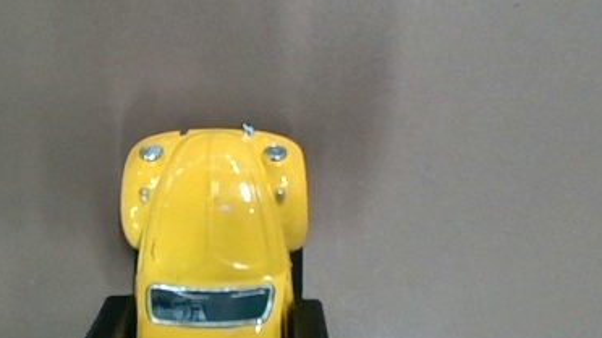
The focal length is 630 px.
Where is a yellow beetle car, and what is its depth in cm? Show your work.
Pixel: (209, 299)
Edge pixels: (138, 308), (288, 308)
Size in pixels = 288 − 138 = 150 px
Actual size ≈ 3.6 cm
Depth = focal length × actual size ÷ size in pixels = 630 × 3.6 ÷ 150 = 15.1 cm
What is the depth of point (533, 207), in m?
0.174
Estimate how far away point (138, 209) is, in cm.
15.5
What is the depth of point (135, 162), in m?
0.157
